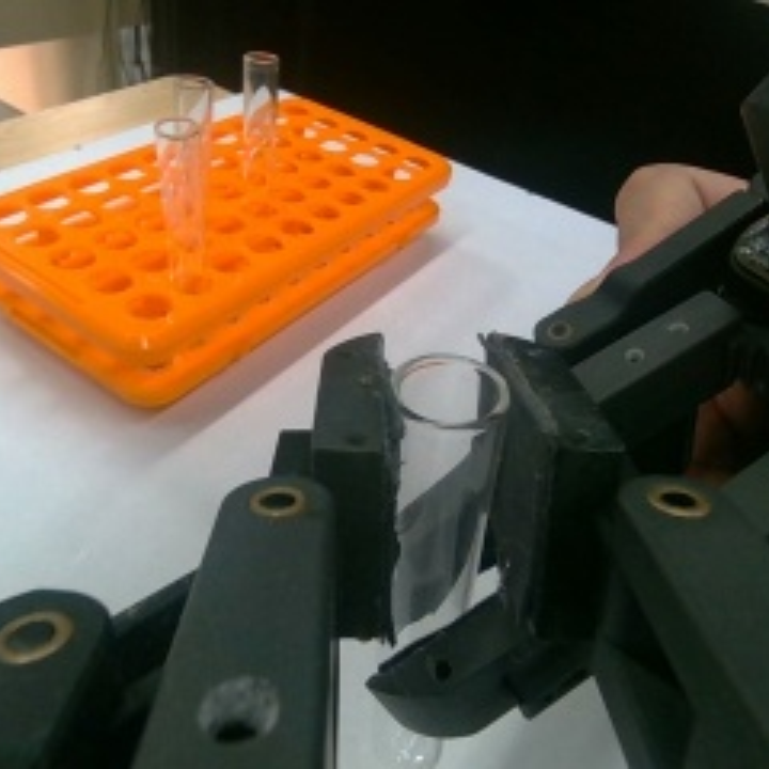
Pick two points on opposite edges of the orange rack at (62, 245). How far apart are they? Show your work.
Real size ≈ 23.8 cm
Edge pixels: (16, 322), (446, 175)
Apparent size = √((446 − 16)² + (322 − 175)²) = 454 px
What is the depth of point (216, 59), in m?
1.371
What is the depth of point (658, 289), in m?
0.138
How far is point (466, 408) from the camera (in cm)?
10.0
